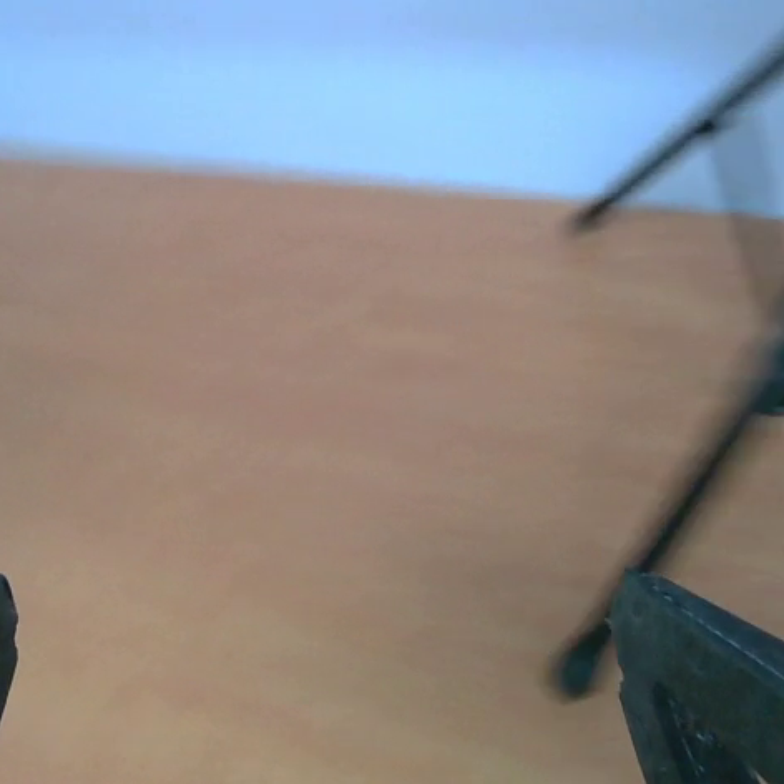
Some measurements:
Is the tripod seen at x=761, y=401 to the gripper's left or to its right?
The answer is right.
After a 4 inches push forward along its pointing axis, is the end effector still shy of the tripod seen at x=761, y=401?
Yes
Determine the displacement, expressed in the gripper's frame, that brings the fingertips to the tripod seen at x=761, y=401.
You'd move 6.4 inches to the right, 1.4 inches down and 5.4 inches forward.
